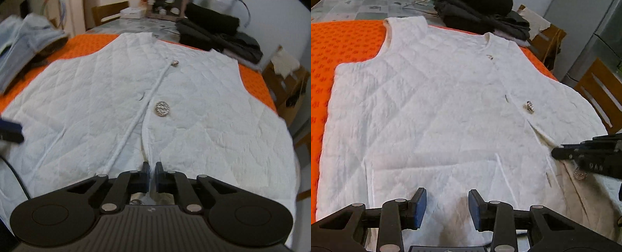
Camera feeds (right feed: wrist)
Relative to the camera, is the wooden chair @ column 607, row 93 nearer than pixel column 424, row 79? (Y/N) N
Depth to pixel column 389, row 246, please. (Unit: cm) It's 5.6 cm away.
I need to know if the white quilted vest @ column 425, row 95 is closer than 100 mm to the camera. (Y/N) N
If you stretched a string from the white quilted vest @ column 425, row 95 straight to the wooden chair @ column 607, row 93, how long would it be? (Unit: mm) Roughly 1107 mm.
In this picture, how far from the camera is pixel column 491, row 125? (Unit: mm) About 251 mm from the camera.
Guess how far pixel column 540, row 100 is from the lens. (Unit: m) That's 0.360 m.
